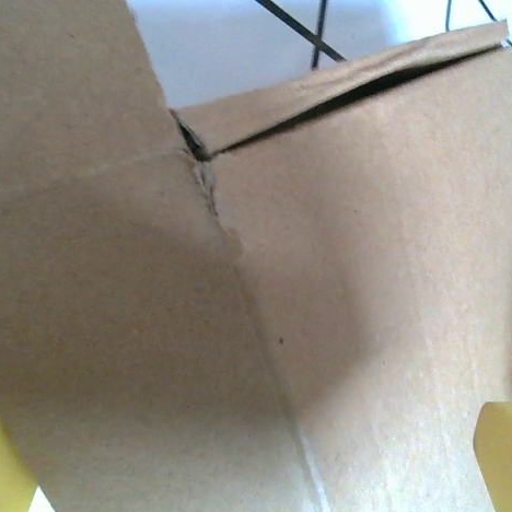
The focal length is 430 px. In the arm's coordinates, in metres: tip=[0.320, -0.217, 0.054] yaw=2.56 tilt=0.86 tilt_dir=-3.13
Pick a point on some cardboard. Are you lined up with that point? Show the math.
Cardboard: pixel (253, 316)
Spot straight below the gripper: (261, 422)
Error right in the image ≈ -0.006 m
Error up in the image ≈ 0.024 m
Image right, in the arm's axes = (cos(yaw), sin(yaw)) = (cos(2.56), sin(2.56)) = (-0.836, 0.549)
Image up, in the arm's axes = (-sin(yaw), cos(yaw)) = (-0.549, -0.836)
Move = error right * image right + error up * image up = -0.006 * (-0.836, 0.549) + 0.024 * (-0.549, -0.836) = (-0.008, -0.023) m
Goal = tip + move = (0.320, -0.217) + (-0.008, -0.023) = (0.312, -0.240) m
Length of the move = sqrt((-0.008)^2 + (-0.023)^2) = 0.024 m
Lined up (within 0.02 m)? 0.024 >= 0.02, so no
